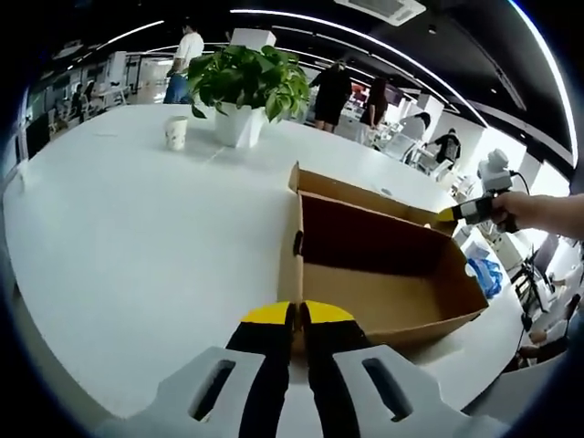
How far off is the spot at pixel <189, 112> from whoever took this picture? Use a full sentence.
The spot at pixel <189, 112> sits 73.4 centimetres from the camera.

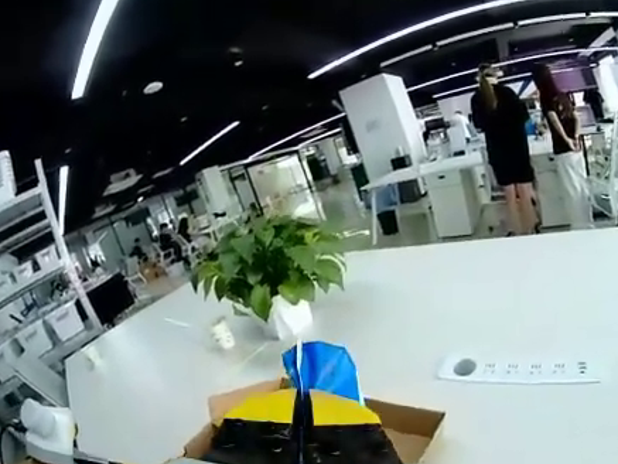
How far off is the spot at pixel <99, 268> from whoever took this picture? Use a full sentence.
The spot at pixel <99, 268> sits 476.2 centimetres from the camera.

